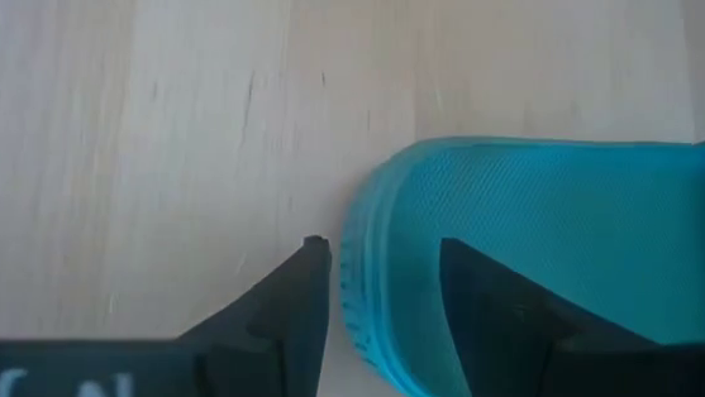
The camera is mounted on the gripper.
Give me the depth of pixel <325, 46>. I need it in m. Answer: 0.142 meters
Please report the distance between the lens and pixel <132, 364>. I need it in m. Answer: 0.035 meters
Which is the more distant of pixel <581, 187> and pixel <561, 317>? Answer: Pixel <581, 187>
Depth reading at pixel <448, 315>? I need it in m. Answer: 0.100 meters
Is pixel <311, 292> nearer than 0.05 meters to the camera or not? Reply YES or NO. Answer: NO
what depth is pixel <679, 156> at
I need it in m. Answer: 0.148 meters
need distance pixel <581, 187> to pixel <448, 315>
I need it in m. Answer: 0.072 meters
